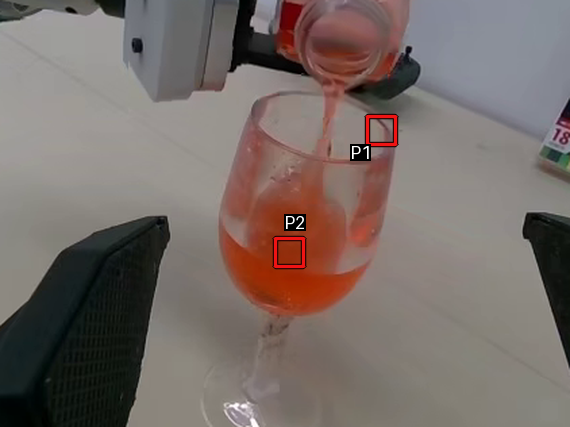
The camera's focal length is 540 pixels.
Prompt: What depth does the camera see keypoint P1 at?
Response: Seen from the camera, keypoint P1 lies at a depth of 9.0 in.

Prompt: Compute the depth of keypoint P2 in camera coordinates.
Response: From where the picture was taken, keypoint P2 is about 8.6 in away.

